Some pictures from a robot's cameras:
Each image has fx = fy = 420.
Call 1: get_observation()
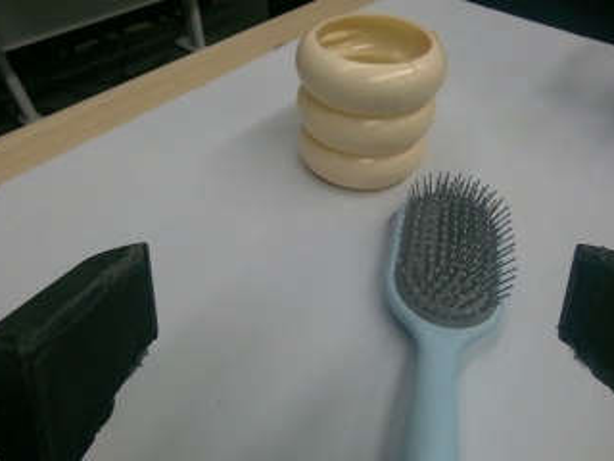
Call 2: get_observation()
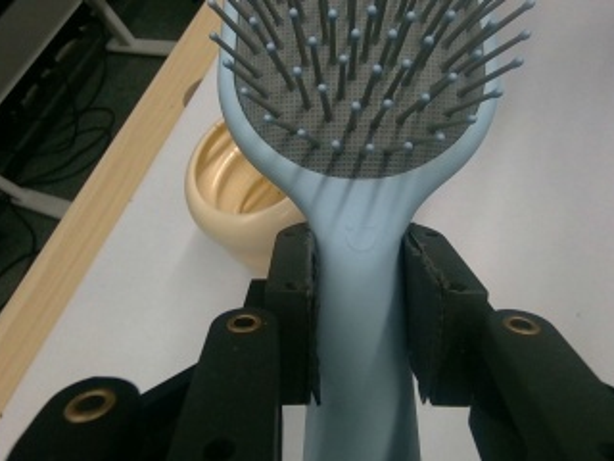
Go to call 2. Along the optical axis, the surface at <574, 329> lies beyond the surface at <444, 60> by 16 cm.
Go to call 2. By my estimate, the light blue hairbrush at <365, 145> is 8 cm from the camera.
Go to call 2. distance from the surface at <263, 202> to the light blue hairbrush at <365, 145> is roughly 21 cm
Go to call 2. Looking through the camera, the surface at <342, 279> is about 9 cm away.
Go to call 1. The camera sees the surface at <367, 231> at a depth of 30 cm.
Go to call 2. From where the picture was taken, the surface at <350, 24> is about 8 cm away.
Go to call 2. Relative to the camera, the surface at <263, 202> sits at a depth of 29 cm.
